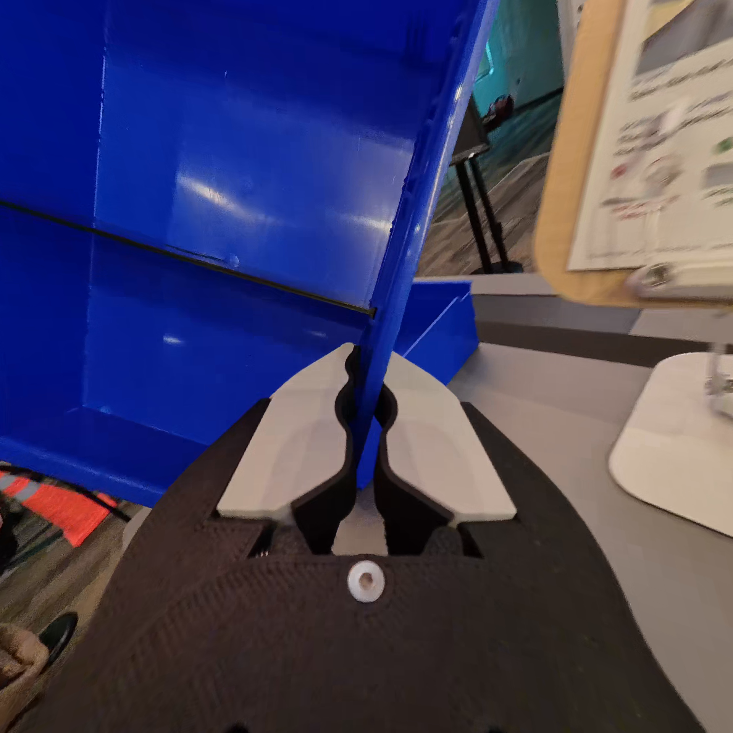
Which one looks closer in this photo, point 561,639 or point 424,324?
point 561,639

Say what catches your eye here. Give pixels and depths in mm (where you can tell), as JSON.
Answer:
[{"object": "thin black divider", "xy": [190, 255]}, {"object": "orange cloth", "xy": [59, 511], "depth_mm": 1936}, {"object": "grey table", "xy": [657, 574], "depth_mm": 204}, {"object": "clipboard", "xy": [571, 166], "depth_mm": 204}]

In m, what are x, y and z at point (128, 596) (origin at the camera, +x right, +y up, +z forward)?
(-0.040, -0.039, 0.052)

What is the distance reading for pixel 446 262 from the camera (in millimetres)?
2534

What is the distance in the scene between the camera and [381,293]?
121mm

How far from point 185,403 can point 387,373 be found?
0.17m

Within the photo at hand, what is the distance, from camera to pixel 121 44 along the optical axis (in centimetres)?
16.5

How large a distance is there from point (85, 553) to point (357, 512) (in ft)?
8.42

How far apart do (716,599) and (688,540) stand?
1.33 inches

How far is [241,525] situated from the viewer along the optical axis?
6.2cm

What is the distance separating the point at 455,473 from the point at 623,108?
0.804 feet

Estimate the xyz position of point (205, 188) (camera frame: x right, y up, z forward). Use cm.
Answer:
(-9.3, 10.3, 17.8)

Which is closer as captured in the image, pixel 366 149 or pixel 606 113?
pixel 366 149

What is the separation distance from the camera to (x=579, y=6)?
2.51 metres

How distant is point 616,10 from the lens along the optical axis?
0.18m

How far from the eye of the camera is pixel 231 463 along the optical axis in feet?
0.24

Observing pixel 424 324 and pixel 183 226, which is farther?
pixel 424 324

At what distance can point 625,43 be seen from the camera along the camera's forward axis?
0.592ft
